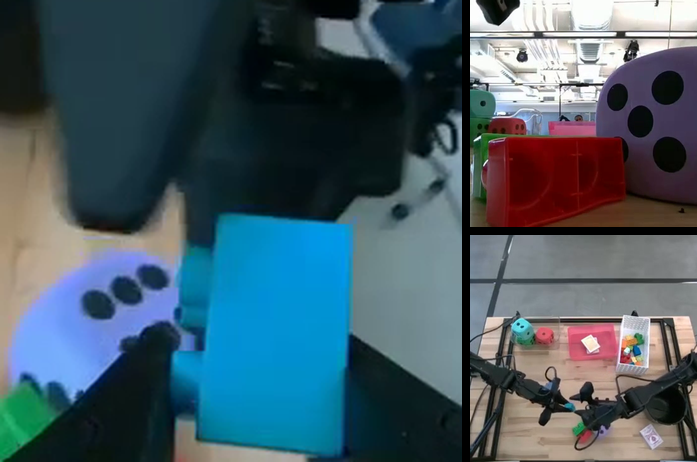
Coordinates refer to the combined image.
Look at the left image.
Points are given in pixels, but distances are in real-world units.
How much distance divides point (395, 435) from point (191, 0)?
0.054 metres

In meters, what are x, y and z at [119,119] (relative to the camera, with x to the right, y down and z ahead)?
(-0.013, -0.013, 0.076)

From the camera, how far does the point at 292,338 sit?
86 mm

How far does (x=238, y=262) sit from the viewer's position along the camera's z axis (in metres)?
0.089

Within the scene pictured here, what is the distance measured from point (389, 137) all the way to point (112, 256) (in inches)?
7.29

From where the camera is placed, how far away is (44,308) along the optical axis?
0.959ft

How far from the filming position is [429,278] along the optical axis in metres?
2.327

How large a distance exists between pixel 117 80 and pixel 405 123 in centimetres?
11.2

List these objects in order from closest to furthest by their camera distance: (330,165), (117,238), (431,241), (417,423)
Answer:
(417,423), (330,165), (117,238), (431,241)

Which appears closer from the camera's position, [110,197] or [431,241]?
[110,197]

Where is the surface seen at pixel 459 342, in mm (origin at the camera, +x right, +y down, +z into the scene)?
(739, 363, 2149)

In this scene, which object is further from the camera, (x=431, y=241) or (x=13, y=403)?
(x=431, y=241)

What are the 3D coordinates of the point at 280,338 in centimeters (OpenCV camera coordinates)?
(0.6, 1.4, 8.6)

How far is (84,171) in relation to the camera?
0.076 meters

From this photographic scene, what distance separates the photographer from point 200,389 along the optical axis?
0.083m

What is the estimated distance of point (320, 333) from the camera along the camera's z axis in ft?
0.283

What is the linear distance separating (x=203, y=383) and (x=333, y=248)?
0.026 m

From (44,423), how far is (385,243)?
215.0 cm

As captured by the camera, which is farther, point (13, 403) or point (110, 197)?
point (13, 403)

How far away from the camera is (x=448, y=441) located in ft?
0.222

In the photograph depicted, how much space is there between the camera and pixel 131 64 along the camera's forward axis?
0.251ft

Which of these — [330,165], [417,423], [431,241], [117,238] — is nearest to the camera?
[417,423]

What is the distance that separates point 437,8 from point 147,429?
0.759 metres
